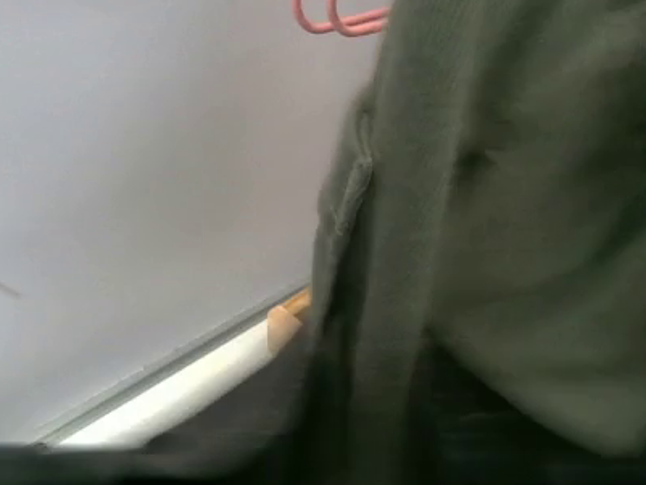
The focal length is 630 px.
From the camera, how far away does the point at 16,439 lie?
52.0cm

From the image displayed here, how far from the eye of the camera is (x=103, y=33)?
41.6cm

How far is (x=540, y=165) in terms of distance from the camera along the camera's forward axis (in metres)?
0.203

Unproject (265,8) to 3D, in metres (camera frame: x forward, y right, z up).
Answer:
(0.490, -0.043, 0.178)

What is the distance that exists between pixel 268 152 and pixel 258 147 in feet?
0.044

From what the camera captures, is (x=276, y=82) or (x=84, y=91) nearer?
(x=84, y=91)

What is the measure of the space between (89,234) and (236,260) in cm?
14.9

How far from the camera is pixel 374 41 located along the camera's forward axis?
1.921 ft

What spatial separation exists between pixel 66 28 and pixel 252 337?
11.99 inches

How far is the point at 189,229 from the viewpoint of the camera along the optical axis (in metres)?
0.542

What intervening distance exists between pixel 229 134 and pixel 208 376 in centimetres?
21.0

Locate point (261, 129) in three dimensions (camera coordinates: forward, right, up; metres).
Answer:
(0.544, -0.052, 0.098)

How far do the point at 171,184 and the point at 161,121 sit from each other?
53mm

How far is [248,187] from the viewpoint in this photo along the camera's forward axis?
56.5cm

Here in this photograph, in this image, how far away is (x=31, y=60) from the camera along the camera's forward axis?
15.50 inches

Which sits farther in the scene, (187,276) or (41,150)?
(187,276)

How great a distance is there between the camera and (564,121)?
7.75 inches

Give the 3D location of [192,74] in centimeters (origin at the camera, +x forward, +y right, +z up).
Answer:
(47.5, -9.5, 12.4)

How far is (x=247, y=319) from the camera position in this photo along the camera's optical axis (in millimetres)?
627

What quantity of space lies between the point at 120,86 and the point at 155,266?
156mm
